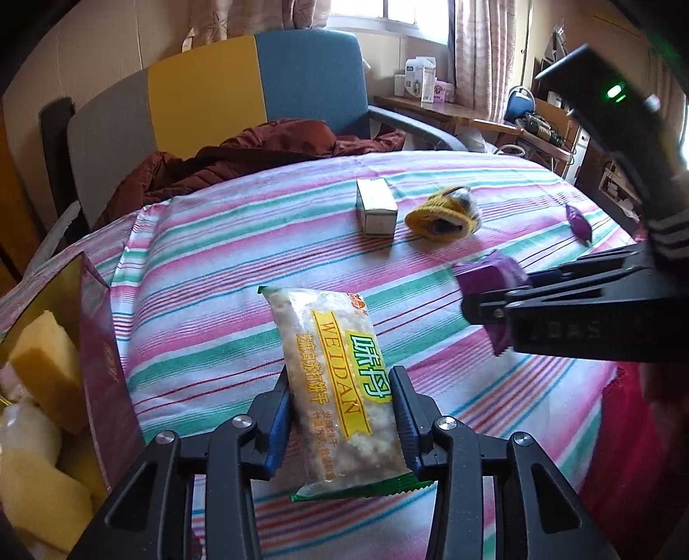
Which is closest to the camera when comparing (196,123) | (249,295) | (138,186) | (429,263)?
(249,295)

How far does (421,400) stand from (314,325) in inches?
2.17

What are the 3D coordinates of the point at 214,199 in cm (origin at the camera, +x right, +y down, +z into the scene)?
(-17.3, -13.7, 30.7)

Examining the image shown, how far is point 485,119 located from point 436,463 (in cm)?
123.7

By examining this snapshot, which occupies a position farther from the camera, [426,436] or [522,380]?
[522,380]

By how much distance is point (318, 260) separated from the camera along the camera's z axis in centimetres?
22.4

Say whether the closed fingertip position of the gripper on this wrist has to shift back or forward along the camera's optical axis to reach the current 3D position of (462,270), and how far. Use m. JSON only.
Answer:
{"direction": "forward", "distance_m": 0.020}

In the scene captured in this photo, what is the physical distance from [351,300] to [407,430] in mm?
72

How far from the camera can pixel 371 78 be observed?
94.5 centimetres

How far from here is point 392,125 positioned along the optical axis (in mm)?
733

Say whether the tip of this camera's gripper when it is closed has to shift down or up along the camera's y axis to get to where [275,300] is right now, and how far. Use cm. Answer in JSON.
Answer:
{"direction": "up", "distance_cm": 3.5}

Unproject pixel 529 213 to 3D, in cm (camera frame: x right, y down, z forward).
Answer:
(27.4, -12.9, 30.3)

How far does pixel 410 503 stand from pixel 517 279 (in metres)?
0.141

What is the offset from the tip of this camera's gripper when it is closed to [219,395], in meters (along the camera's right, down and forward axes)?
(-0.075, 0.023, 0.012)

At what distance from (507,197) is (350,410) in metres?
0.403

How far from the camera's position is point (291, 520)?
9.7 cm

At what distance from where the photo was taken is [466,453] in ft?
0.202

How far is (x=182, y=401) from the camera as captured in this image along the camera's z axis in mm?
136

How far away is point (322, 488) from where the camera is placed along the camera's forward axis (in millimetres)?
77

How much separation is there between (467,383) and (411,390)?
0.241ft

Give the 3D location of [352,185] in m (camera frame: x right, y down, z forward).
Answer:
(0.012, -0.151, 0.321)

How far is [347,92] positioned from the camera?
0.729m

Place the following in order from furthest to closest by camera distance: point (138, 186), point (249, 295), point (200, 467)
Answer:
point (138, 186)
point (249, 295)
point (200, 467)

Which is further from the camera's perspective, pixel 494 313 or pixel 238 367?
pixel 238 367

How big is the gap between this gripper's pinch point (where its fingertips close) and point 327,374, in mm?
30

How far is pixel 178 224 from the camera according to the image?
270mm

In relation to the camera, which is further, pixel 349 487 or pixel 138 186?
pixel 138 186
